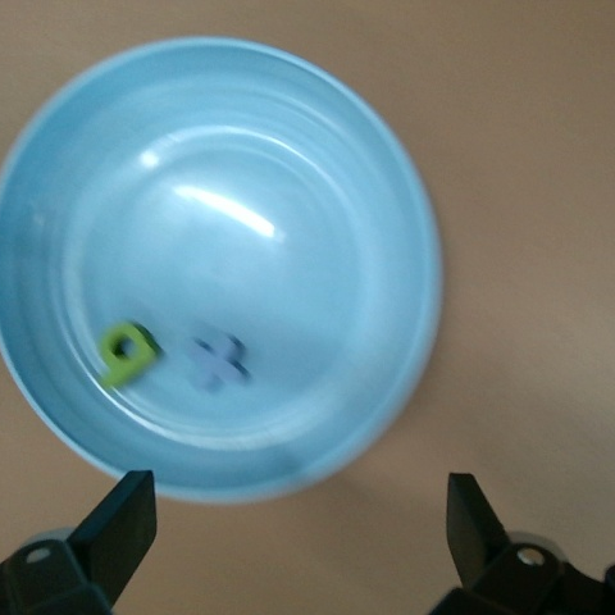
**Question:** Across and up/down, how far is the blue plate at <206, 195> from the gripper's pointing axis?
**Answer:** 48mm left, 111mm up

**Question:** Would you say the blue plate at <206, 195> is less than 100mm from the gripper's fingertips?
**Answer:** no

